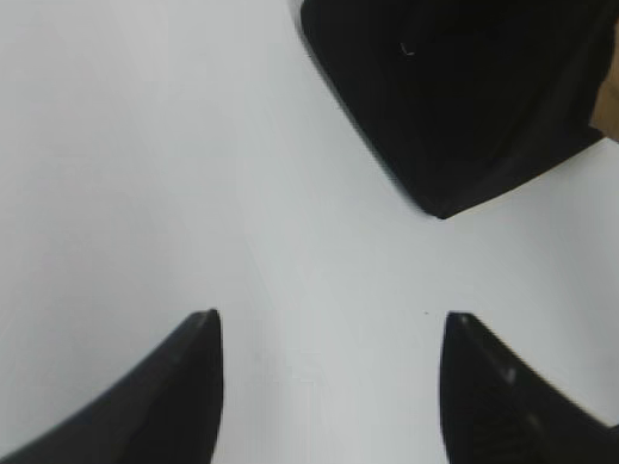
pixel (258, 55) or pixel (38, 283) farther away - pixel (258, 55)
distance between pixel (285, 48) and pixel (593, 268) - 22 cm
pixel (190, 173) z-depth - 30 cm
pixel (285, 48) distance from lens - 33 cm
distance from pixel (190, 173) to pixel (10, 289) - 10 cm
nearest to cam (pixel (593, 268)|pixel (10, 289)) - pixel (10, 289)
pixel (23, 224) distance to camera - 28 cm
